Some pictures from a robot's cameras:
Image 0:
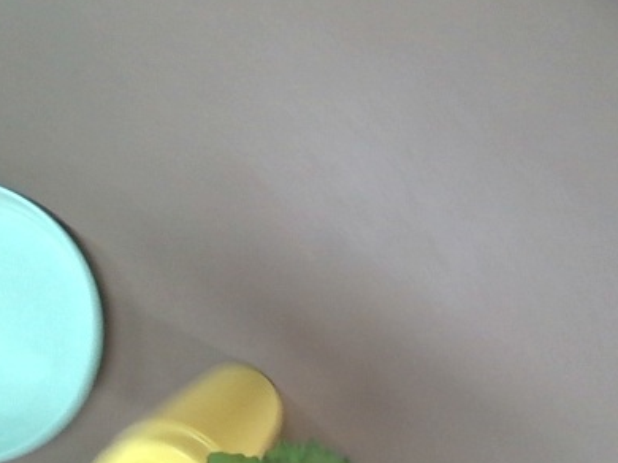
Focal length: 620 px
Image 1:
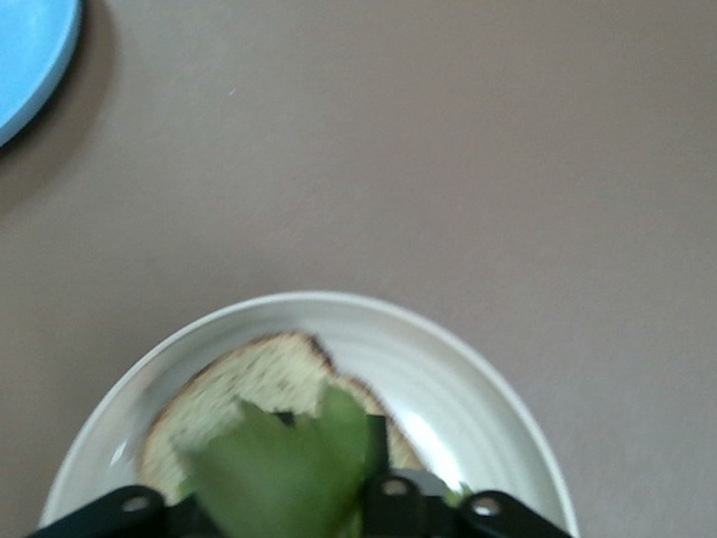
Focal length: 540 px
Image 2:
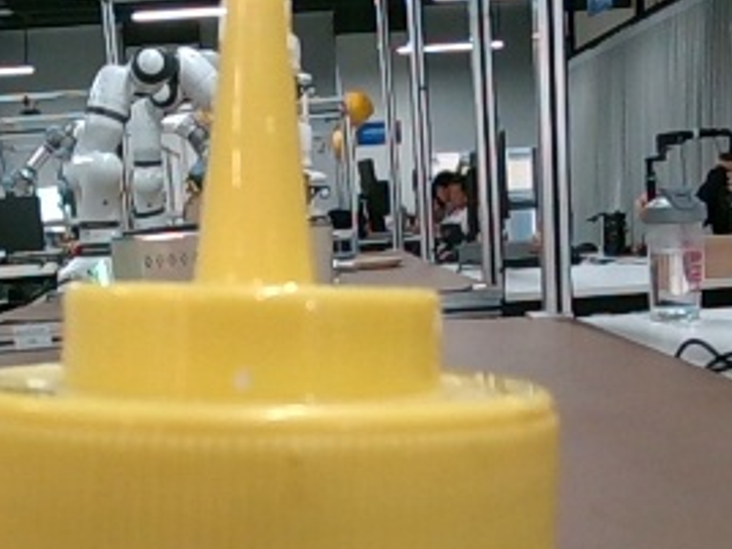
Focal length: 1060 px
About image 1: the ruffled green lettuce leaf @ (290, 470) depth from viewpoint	11 centimetres.
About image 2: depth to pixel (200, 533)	8 centimetres.
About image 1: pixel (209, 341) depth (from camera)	23 centimetres.
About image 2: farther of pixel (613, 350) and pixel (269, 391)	Pixel (613, 350).
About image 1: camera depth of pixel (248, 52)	30 centimetres.
